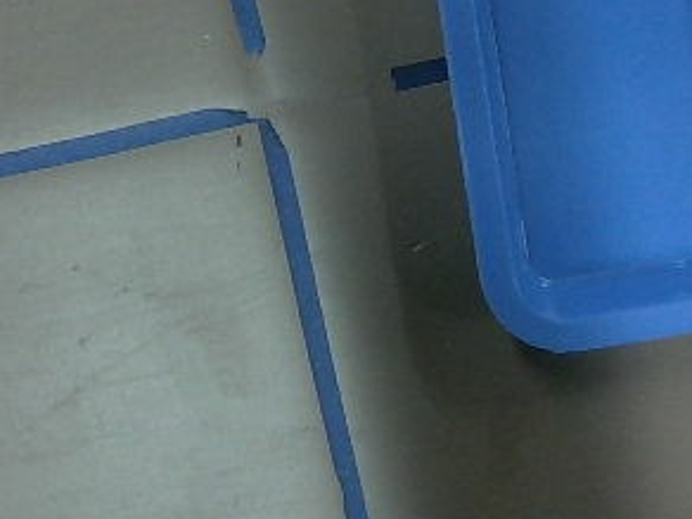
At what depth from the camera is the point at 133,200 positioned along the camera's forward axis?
0.479 meters

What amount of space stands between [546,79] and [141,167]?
18.0 centimetres

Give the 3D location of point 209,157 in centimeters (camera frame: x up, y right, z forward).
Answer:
(4.4, -5.9, 47.6)

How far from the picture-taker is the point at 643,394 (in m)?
0.501

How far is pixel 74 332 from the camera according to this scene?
1.610ft

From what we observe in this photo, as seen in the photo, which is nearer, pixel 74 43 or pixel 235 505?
pixel 74 43

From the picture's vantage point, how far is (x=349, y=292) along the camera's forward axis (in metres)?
0.489

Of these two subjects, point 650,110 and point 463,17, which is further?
point 650,110

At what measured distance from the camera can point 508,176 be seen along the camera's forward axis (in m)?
0.466

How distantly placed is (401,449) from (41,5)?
25.1 centimetres

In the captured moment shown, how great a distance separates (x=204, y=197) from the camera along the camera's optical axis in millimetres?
479

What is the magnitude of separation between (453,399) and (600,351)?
0.227ft

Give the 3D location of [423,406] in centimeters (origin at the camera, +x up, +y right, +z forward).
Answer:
(-6.6, 3.5, 50.0)

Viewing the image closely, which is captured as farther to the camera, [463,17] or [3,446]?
[3,446]

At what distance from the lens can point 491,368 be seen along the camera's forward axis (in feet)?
1.631

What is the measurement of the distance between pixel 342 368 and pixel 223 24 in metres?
0.160

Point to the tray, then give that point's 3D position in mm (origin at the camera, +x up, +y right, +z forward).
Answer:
[671,190], at (30, 144, 483)

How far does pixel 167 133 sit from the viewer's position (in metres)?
0.474
